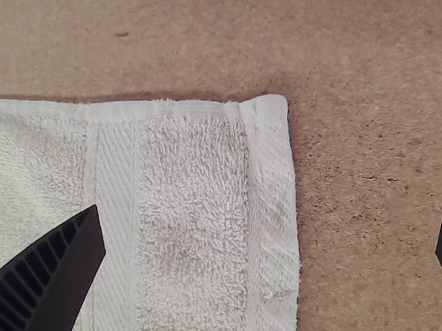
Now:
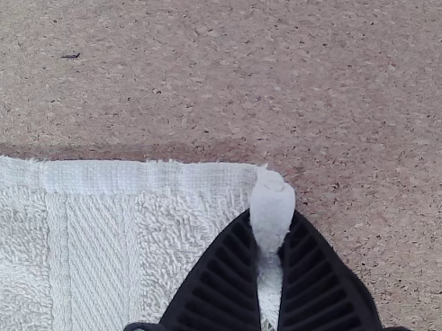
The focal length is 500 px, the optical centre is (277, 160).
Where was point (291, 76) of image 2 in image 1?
[259, 38]
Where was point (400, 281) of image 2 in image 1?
[338, 168]
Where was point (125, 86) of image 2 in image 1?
[156, 50]
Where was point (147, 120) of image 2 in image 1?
[169, 69]
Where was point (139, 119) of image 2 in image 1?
[164, 68]
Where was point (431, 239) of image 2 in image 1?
[359, 137]
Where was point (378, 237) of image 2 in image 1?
[319, 136]
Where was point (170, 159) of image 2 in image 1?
[183, 92]
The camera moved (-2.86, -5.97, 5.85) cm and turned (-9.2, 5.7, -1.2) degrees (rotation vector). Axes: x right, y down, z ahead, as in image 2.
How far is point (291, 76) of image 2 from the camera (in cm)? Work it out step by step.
In image 1: (259, 38)
Lens distortion: too large to triangulate
Depth by eye: about 12.7 cm
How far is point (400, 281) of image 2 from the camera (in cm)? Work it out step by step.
In image 1: (338, 168)
Lens distortion: too large to triangulate
Depth by eye: about 12.7 cm
